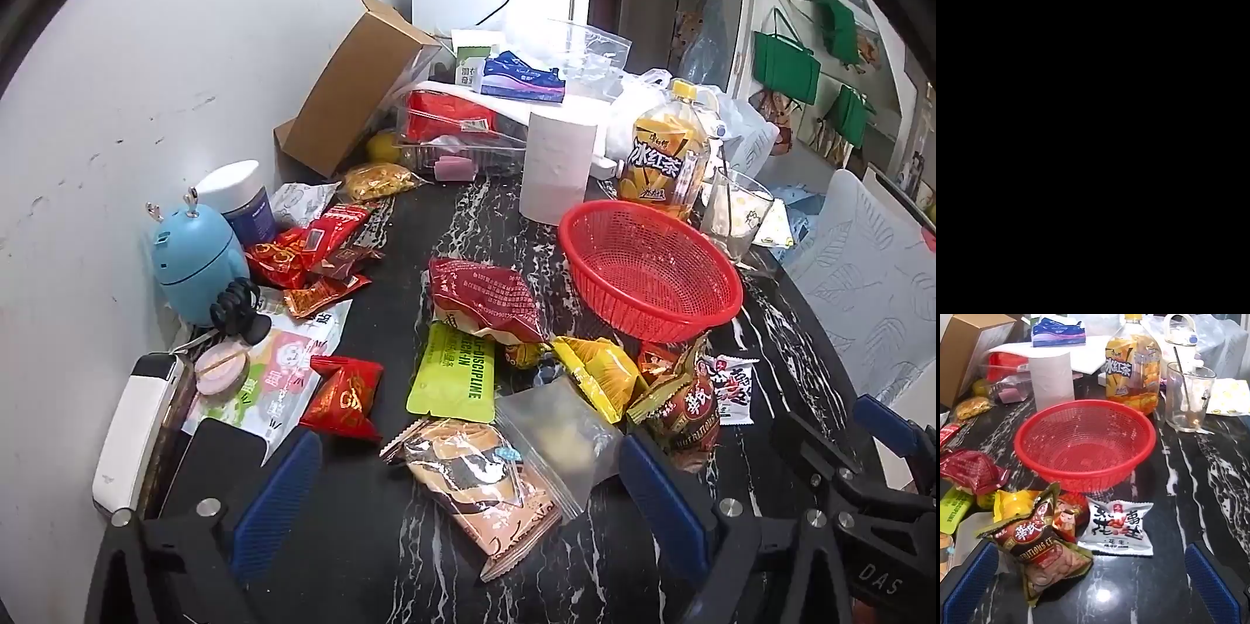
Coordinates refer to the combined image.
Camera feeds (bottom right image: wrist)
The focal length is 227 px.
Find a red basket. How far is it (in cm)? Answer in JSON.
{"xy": [1085, 445], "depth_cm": 35.5}
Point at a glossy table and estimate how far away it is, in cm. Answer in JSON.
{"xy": [1104, 594], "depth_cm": 19.1}
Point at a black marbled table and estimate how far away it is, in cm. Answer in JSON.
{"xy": [1188, 482], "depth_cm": 28.8}
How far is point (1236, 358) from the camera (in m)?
0.470
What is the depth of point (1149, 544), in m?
0.221
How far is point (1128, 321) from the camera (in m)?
0.315
